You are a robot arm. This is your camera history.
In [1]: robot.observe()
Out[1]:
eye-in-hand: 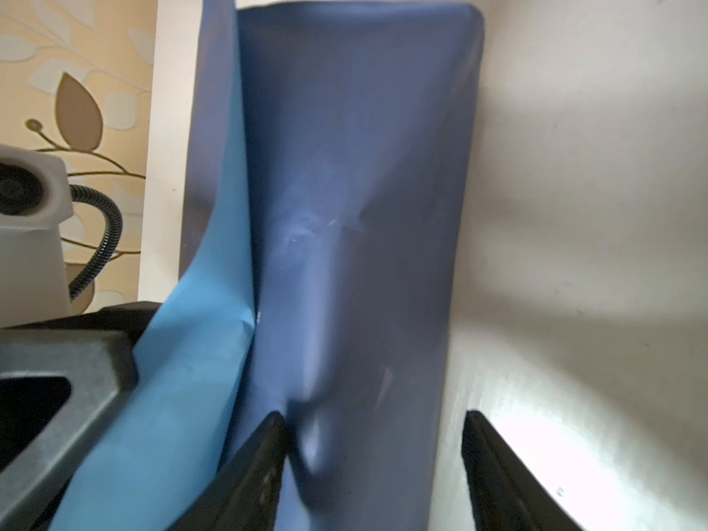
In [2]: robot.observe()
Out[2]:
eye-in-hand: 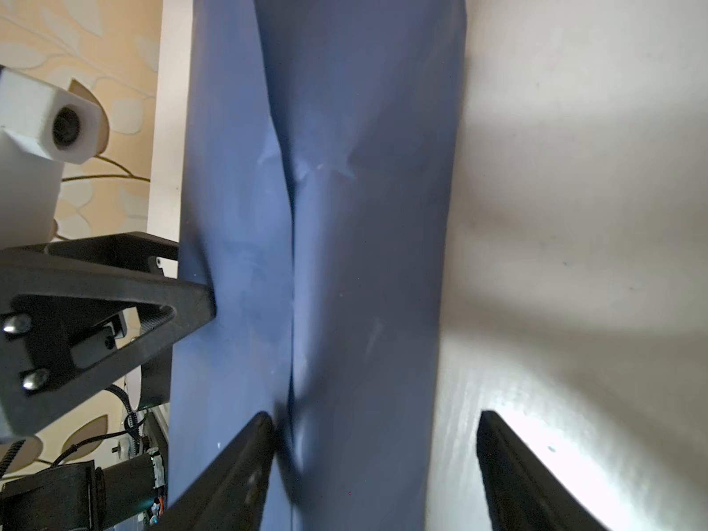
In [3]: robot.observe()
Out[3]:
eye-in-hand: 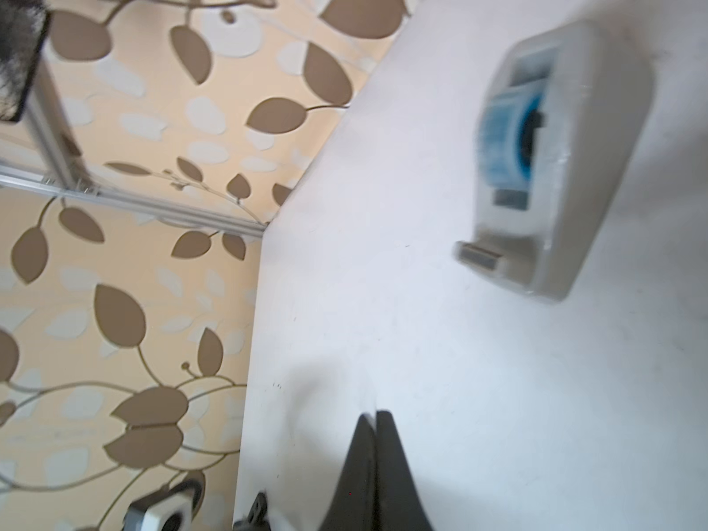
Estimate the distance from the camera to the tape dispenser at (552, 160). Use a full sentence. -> The tape dispenser at (552, 160) is at a depth of 0.122 meters.
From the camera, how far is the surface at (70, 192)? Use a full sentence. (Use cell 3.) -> The depth of the surface at (70, 192) is 0.706 meters.
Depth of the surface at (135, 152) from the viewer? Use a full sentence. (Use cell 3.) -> The z-distance from the camera to the surface at (135, 152) is 0.618 meters.
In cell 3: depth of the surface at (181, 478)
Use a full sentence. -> The surface at (181, 478) has a depth from the camera of 0.696 meters.
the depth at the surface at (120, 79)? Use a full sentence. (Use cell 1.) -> The distance between the lens and the surface at (120, 79) is 0.553 meters.
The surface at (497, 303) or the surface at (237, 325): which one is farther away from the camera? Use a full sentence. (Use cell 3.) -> From the camera's viewpoint, the farther of the surface at (497, 303) and the surface at (237, 325) is the surface at (237, 325).
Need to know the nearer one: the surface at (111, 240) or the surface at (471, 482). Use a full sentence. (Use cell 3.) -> Of the surface at (111, 240) and the surface at (471, 482), the one in front from the camera's view is the surface at (471, 482).
